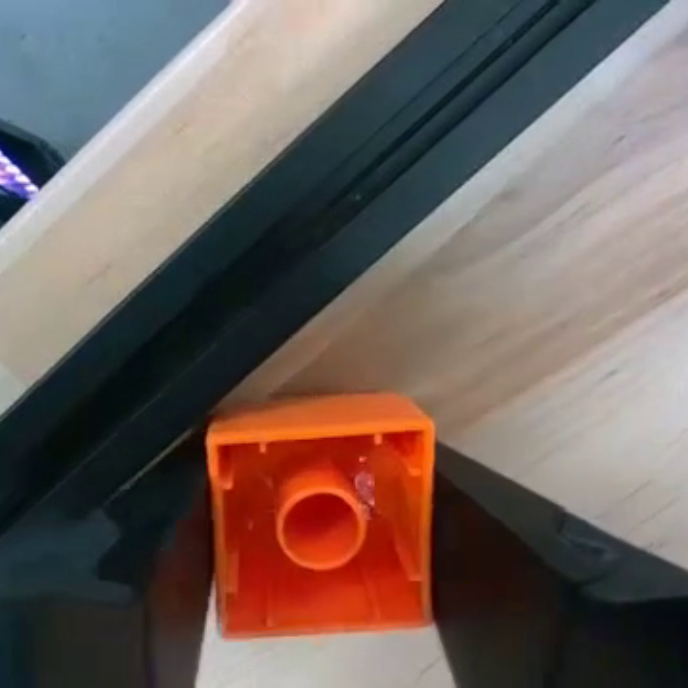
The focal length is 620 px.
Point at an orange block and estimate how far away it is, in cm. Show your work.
Position in the image: (322, 461)
Opposite edges: (317, 398), (331, 631)
Span in the image = √((331 - 317)² + (631 - 398)²) = 233 px
Real span ≈ 3.4 cm
Distance from the camera = focal length × real span / span in the image = 620 × 3.4 / 233 = 9.0 cm
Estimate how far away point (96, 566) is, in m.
0.062
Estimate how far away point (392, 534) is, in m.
0.095
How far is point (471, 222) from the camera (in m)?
0.101
